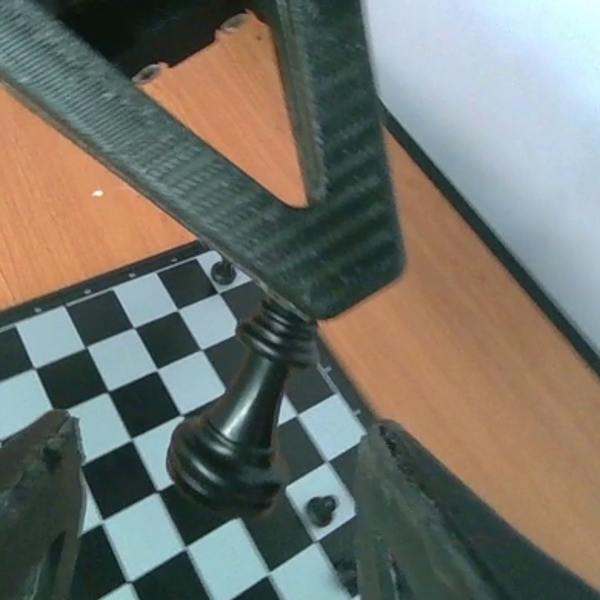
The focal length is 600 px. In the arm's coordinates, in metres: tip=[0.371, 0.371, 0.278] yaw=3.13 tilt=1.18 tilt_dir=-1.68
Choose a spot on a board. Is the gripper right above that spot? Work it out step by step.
Board: pixel (131, 350)
Where the gripper would land: (227, 440)
Error right in the picture ≈ -0.007 m
Error up in the picture ≈ 0.144 m
Picture right, in the arm's axes = (cos(yaw), sin(yaw)) = (cos(3.13), sin(3.13)) = (-1.000, 0.012)
Picture up, in the arm's axes = (-sin(yaw), cos(yaw)) = (-0.012, -1.000)
Move = error right × picture right + error up × picture up = -0.007 × (-1.000, 0.012) + 0.144 × (-0.012, -1.000) = (0.005, -0.144) m
Goal = tip + move = (0.371, 0.371) + (0.005, -0.144) = (0.376, 0.227) m
Distance to move = √(0.005² + (-0.144)²) = 0.144 m
Lined up (within 0.02 m)? 0.144 ≥ 0.02, so no
